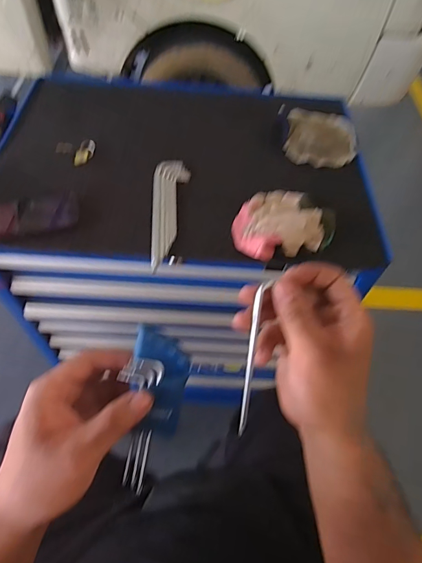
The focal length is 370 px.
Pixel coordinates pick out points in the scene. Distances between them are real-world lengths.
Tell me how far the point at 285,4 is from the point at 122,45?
753mm

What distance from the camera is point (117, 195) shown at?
77.1cm

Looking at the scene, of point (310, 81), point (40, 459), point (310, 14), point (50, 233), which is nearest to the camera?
point (40, 459)

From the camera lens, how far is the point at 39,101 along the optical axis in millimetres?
785

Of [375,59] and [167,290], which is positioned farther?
[375,59]

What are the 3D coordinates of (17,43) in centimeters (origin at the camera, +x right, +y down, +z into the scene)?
(-91.9, -113.0, 177.7)

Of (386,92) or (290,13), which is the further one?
(386,92)

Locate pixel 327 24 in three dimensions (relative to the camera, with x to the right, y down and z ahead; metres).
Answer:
(0.517, -1.136, 1.660)

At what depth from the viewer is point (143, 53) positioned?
7.301 ft

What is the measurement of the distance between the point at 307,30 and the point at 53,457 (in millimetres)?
1979

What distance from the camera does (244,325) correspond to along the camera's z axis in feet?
0.927

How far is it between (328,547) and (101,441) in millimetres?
220

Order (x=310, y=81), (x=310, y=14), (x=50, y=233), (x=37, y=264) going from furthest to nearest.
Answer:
(x=310, y=81) > (x=310, y=14) > (x=37, y=264) > (x=50, y=233)

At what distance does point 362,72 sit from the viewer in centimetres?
177.0

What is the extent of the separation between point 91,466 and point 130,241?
1.882 ft

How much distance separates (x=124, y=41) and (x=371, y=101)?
123.0cm

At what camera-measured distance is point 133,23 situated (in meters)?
1.662

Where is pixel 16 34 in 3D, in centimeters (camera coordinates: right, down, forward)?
(-91.1, -115.6, 175.6)

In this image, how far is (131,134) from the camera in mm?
746

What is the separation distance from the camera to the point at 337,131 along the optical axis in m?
0.777

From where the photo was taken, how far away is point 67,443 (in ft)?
0.816

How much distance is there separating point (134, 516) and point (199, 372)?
0.582m

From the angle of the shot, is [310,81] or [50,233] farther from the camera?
[310,81]
